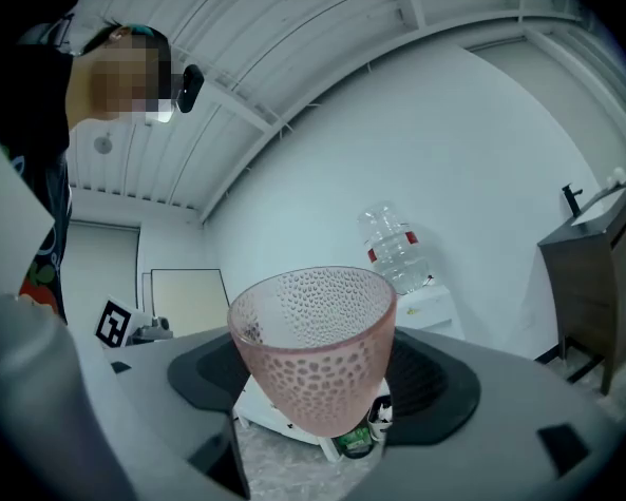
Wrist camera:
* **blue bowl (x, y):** Not in frame.
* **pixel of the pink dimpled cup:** 314,342
